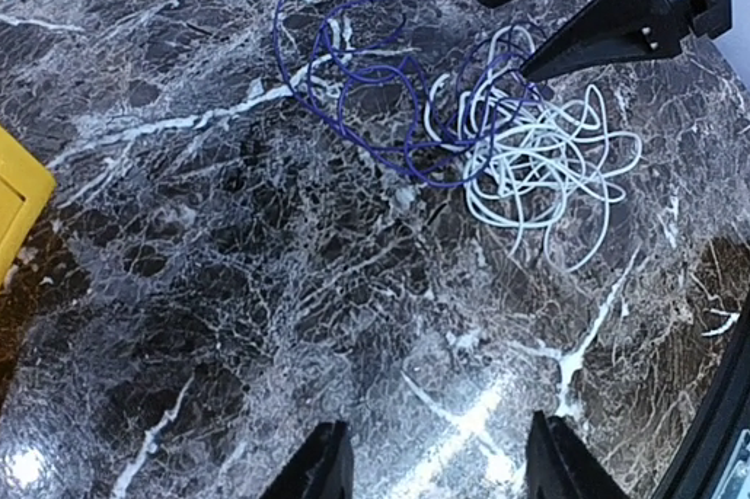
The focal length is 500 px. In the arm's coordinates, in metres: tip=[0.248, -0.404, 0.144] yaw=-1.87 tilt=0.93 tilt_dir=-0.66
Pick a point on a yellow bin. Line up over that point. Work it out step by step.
Yellow bin: pixel (15, 184)
Where the gripper would land: (314, 414)
Error right in the image ≈ -0.134 m
Error up in the image ≈ 0.071 m
Image right, in the arm's axes = (cos(yaw), sin(yaw)) = (cos(-1.87), sin(-1.87)) = (-0.295, -0.956)
Image up, in the arm's axes = (-sin(yaw), cos(yaw)) = (0.956, -0.295)
Move = error right * image right + error up * image up = -0.134 * (-0.295, -0.956) + 0.071 * (0.956, -0.295) = (0.107, 0.107) m
Goal = tip + move = (0.248, -0.404) + (0.107, 0.107) = (0.355, -0.297) m
Distance to move = sqrt(0.107^2 + 0.107^2) = 0.151 m
Lined up already (within 0.02 m)? 0.151 >= 0.02, so no
